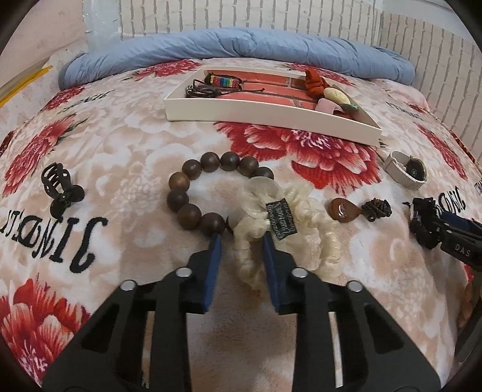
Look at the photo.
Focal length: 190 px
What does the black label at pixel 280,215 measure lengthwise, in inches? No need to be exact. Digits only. 1
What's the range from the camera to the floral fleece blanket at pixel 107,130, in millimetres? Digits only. 228
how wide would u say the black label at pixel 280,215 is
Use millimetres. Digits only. 15
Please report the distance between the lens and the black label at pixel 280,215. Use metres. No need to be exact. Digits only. 0.12
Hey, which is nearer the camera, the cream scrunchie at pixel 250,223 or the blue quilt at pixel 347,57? cream scrunchie
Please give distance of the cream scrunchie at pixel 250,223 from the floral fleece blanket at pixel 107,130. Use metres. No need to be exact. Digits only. 0.27
